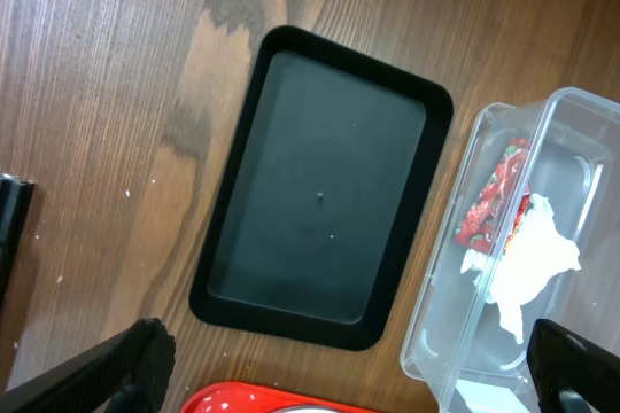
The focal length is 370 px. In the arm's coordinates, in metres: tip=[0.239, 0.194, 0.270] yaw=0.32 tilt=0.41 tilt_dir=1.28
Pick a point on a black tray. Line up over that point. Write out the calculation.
Black tray: at (343, 124)
Spot straight below the gripper: (281, 207)
Offset right in the image ≈ 0.062 m
Offset up in the image ≈ 0.082 m
Image right, in the arm's axes = (cos(yaw), sin(yaw)) = (cos(0.32), sin(0.32)) = (0.949, 0.315)
Image up, in the arm's axes = (-sin(yaw), cos(yaw)) = (-0.315, 0.949)
Move = offset right · image right + offset up · image up = 0.062 · (0.949, 0.315) + 0.082 · (-0.315, 0.949) = (0.033, 0.097) m
New position = tip + move = (0.239, 0.194) + (0.033, 0.097) = (0.272, 0.291) m
Length of the move = √(0.033² + 0.097²) = 0.102 m
Lined up before moving (within 0.02 m)? 0.102 ≥ 0.02, so no
